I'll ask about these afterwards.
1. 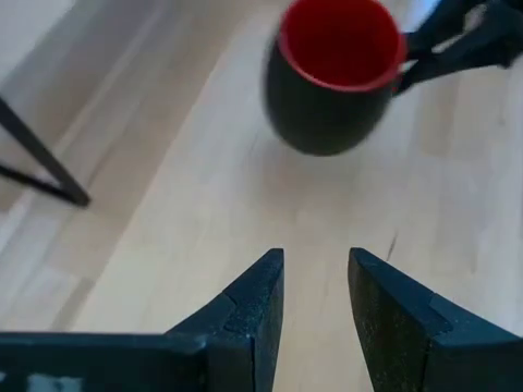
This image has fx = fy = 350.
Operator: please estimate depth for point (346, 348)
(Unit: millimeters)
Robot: 299
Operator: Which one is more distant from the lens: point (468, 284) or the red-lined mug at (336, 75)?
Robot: point (468, 284)
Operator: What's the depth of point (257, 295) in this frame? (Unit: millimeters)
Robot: 73
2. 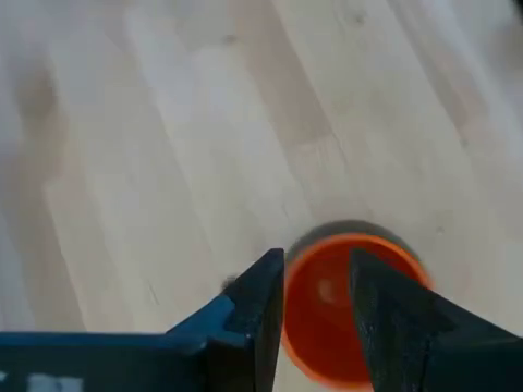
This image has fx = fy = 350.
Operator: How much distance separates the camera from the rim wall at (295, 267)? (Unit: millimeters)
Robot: 296
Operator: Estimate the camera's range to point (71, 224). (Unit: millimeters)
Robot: 352
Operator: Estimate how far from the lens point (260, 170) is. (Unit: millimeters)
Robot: 320
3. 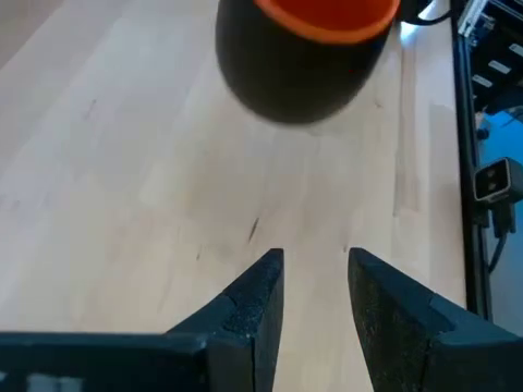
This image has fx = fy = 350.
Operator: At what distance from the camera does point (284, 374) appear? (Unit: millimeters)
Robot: 264
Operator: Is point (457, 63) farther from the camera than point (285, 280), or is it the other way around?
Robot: point (457, 63)
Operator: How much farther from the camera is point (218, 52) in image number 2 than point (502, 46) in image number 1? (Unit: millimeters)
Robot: 90
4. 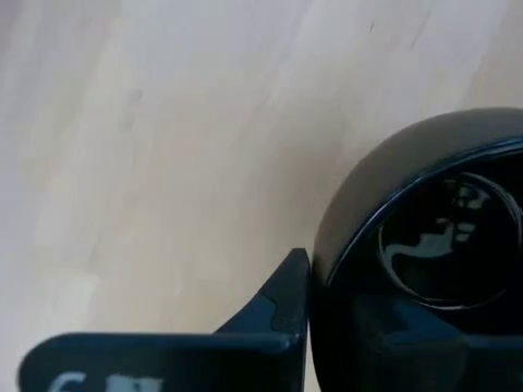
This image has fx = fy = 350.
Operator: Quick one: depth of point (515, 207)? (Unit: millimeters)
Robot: 135
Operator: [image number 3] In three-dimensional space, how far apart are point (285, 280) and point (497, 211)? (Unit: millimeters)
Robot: 257
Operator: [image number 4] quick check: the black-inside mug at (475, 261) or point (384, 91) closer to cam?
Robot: black-inside mug at (475, 261)
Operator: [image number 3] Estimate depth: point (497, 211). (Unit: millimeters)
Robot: 372
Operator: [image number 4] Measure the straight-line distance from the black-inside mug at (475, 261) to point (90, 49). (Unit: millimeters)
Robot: 217
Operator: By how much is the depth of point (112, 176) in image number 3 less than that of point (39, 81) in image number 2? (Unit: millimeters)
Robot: 93
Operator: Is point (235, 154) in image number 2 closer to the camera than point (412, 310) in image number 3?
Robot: No
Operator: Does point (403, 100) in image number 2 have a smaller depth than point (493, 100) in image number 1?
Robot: Yes
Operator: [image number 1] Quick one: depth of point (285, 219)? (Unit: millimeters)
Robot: 337
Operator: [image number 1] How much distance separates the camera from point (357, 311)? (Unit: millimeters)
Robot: 94
